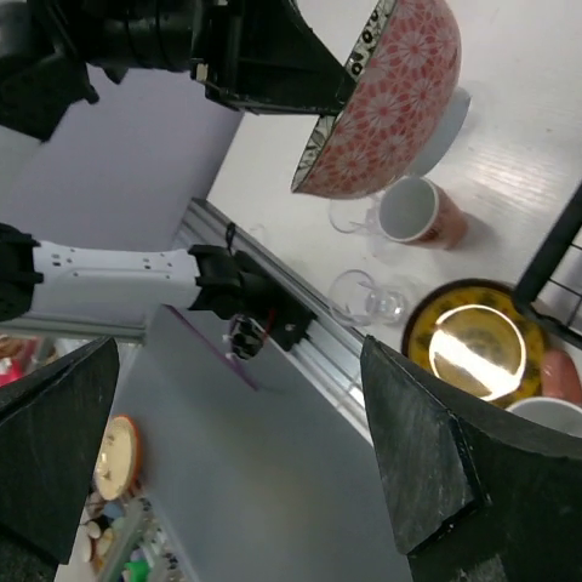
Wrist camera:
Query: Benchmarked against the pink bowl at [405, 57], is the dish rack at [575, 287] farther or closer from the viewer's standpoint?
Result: farther
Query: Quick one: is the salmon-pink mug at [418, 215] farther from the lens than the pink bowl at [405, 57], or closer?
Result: farther
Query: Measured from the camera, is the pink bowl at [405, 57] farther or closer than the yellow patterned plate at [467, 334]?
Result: closer
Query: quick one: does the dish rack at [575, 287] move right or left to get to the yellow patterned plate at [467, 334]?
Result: left
